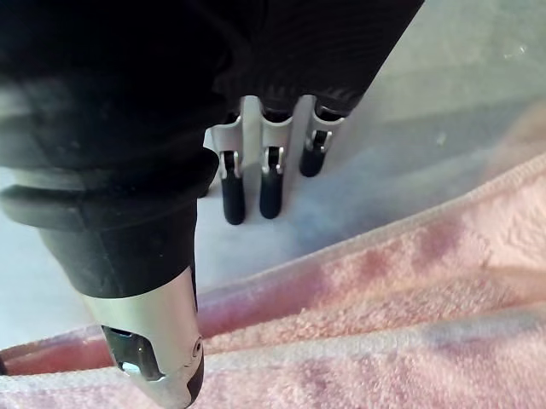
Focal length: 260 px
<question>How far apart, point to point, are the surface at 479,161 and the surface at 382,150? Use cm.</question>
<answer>5.5</answer>
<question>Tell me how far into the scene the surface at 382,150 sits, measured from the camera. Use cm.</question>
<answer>15.0</answer>
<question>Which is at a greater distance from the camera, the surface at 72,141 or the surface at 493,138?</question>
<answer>surface at 493,138</answer>
